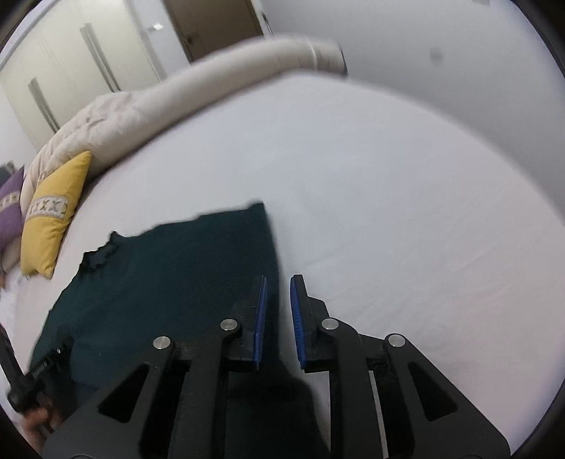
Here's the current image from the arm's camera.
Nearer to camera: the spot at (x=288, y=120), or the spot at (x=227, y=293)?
the spot at (x=227, y=293)
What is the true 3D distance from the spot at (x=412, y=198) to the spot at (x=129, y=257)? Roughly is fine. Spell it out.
twenty-eight centimetres
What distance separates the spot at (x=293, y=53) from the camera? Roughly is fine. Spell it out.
forty-three centimetres
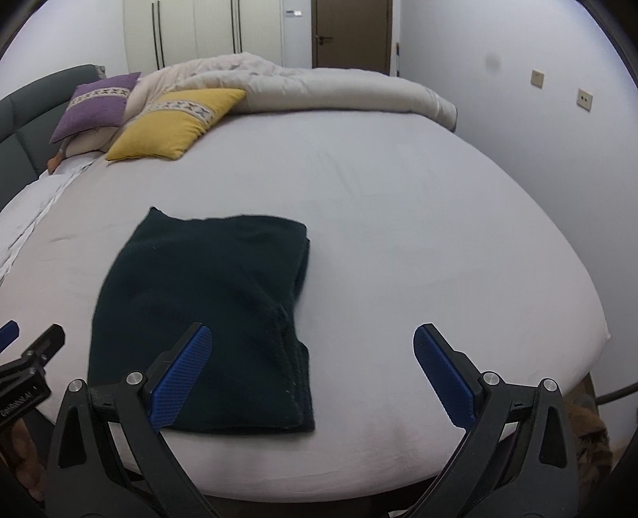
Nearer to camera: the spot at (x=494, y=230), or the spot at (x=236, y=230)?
the spot at (x=236, y=230)
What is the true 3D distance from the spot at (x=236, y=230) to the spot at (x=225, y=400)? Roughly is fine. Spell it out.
nineteen centimetres
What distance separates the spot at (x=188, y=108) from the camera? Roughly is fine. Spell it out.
fifty-eight centimetres
